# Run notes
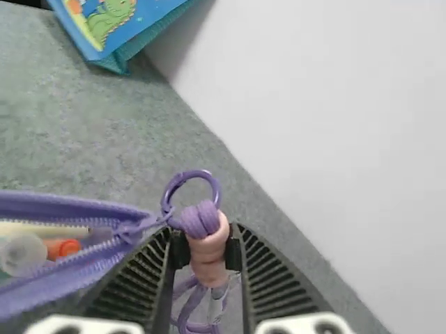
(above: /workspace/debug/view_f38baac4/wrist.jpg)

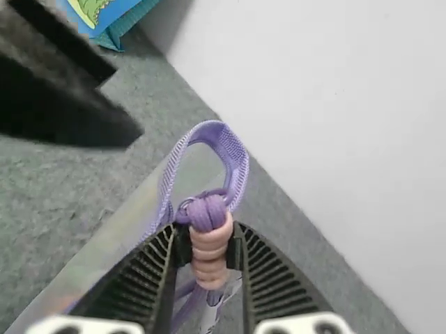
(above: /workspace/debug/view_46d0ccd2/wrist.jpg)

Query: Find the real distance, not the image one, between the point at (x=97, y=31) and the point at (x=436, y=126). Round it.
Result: ~0.50 m
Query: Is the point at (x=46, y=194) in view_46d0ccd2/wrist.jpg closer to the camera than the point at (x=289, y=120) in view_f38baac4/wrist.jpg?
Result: yes
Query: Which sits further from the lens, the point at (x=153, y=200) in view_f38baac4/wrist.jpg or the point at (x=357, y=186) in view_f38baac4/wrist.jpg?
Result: the point at (x=357, y=186) in view_f38baac4/wrist.jpg
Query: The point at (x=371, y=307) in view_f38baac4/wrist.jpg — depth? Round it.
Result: ~0.47 m
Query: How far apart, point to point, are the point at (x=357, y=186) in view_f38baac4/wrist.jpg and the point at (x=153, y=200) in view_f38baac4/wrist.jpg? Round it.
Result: ~0.29 m
